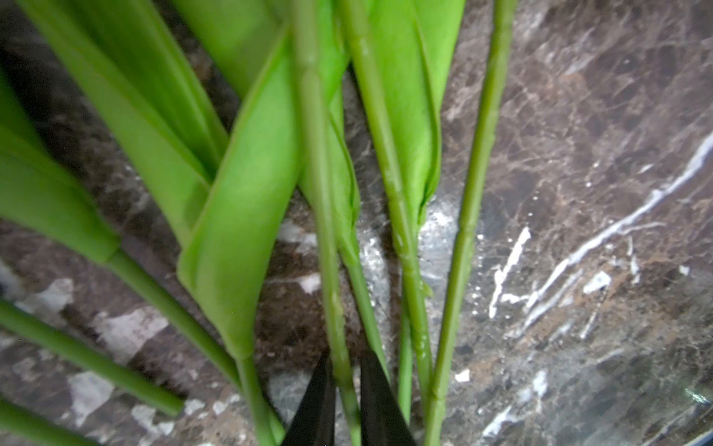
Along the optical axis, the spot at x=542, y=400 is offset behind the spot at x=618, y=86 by 4 cm.
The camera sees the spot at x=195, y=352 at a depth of 8 cm.
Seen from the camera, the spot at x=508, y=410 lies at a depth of 13 cm.
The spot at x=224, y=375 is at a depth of 9 cm.
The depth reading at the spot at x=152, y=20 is 5 cm.
